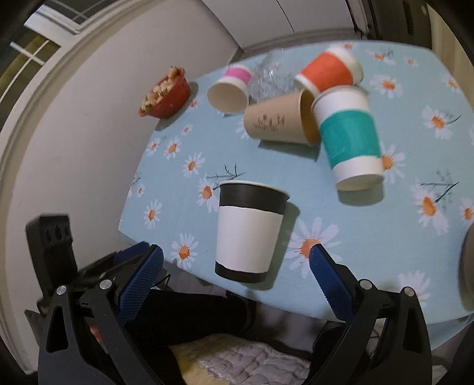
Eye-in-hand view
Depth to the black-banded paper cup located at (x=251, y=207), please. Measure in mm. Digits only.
152
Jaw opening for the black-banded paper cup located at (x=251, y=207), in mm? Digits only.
57
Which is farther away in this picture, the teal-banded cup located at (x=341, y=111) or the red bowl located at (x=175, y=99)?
red bowl
